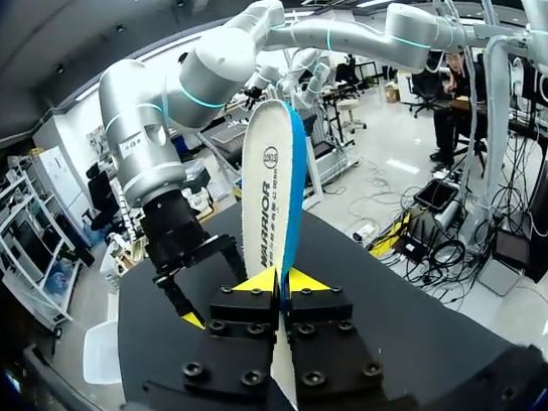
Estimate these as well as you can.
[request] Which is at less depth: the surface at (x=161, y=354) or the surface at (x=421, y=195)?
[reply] the surface at (x=161, y=354)
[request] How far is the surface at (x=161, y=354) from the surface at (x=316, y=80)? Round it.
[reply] around 1.9 metres
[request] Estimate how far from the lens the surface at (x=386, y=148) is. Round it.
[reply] around 2.2 metres
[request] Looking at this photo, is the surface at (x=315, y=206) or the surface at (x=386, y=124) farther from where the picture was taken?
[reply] the surface at (x=386, y=124)
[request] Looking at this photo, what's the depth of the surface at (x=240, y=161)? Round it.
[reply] around 1.3 metres
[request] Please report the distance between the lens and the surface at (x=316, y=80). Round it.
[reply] around 1.5 metres
